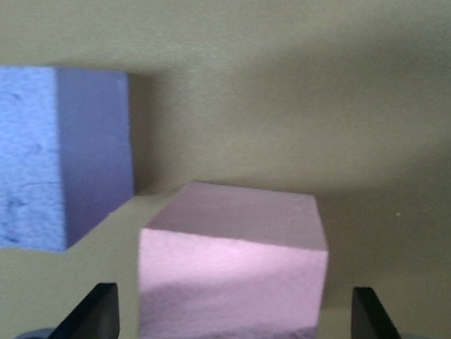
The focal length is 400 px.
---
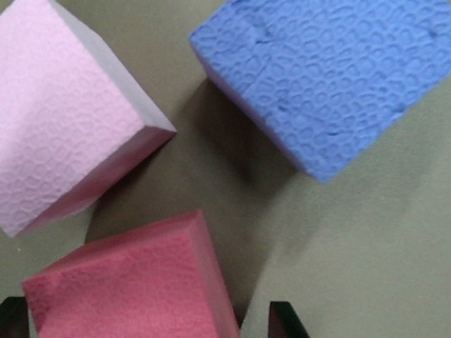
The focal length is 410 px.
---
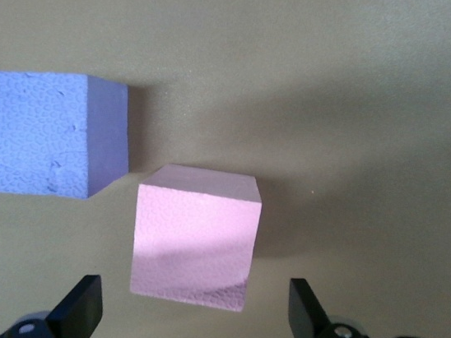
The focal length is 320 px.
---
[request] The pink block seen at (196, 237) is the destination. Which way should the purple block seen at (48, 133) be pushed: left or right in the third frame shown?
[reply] Right
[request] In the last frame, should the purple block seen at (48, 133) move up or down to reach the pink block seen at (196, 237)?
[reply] Down
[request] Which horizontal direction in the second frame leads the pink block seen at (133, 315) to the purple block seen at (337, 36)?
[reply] Right
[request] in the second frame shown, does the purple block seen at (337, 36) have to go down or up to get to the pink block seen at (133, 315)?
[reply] Down
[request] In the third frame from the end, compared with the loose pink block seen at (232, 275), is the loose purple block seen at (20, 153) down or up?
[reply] Up
